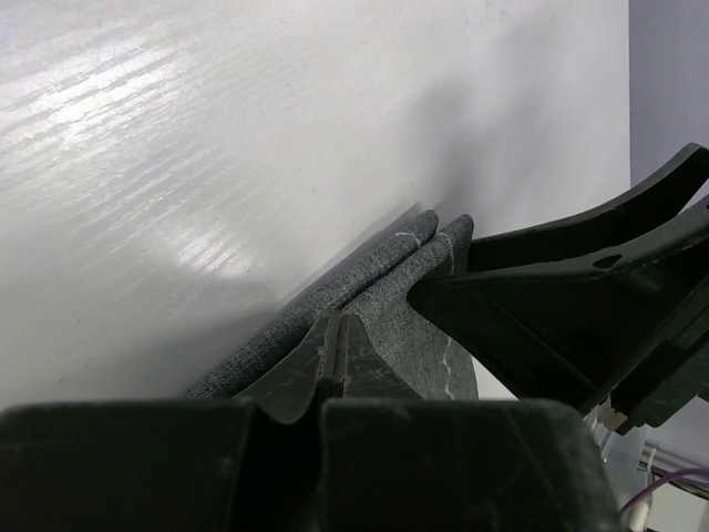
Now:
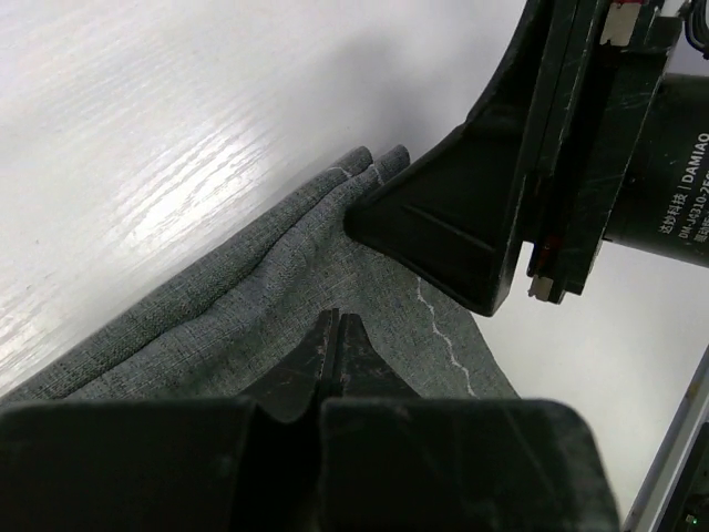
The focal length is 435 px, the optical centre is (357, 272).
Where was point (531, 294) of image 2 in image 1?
[600, 421]
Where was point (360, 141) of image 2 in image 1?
[421, 199]
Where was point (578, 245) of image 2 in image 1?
[668, 400]
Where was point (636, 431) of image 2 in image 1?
hidden
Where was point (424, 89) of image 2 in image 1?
[478, 146]
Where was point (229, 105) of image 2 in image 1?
[312, 153]
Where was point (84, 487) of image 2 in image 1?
on the gripper
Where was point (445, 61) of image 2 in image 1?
[499, 118]
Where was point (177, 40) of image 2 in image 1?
[272, 67]
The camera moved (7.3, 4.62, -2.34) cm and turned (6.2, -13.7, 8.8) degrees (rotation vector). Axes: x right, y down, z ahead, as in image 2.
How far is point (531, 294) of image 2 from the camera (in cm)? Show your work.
Same point in image 1: (600, 421)
Lens distortion: small
Corrected for the turn = (600, 421) rotated by (-6.2, 13.7, -8.8) degrees = (809, 454)
Shift in x = 809 − 531 = 278 px
Pixels from centre = 809 − 357 = 452 px
Depth = (focal length × move right − pixels from centre × move ahead) / shift = (435 × 7.3 − 452 × (-2.34)) / 278 = (3175.5 − (-1057.68)) / 278 = 4233.18 / 278 = 15.2 cm
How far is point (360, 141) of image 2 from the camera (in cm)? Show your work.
Same point in image 1: (421, 199)
Lens distortion: small
Corrected for the turn = (421, 199) rotated by (-6.2, 13.7, -8.8) degrees = (522, 226)
Shift in x = 522 − 360 = 162 px
Pixels from centre = 522 − 357 = 165 px
Depth = (focal length × move right − pixels from centre × move ahead) / shift = (435 × 7.3 − 165 × (-2.34)) / 162 = (3175.5 − (-386.1)) / 162 = 3561.6 / 162 = 22.0 cm
